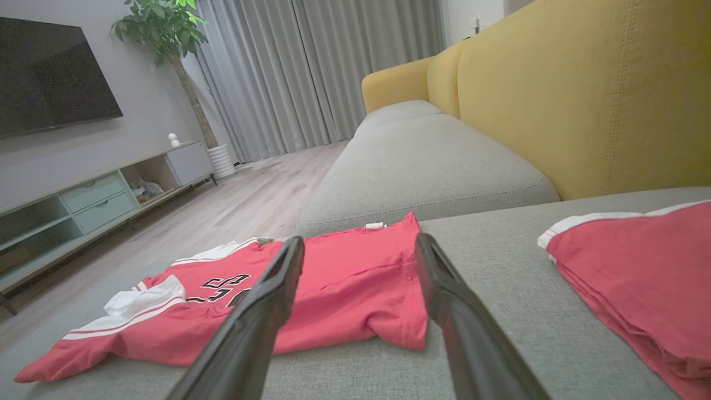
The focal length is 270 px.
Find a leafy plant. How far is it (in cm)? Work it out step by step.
Location: (159, 24)
Edges: (115, 33), (201, 33)
Apparent size = 201 - 115 = 86 px
Real size ≈ 73.6 cm
Depth = focal length × real size / apparent size = 270 × 73.6 / 86 = 231.1 cm
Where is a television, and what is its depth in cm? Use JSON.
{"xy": [55, 92], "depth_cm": 179.7}
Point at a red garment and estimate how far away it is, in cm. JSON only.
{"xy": [359, 301], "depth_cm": 24.7}
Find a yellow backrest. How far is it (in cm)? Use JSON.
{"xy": [584, 74], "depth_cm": 43.2}
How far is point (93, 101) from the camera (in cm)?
204.7
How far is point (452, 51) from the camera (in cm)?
144.3
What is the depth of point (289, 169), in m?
2.79
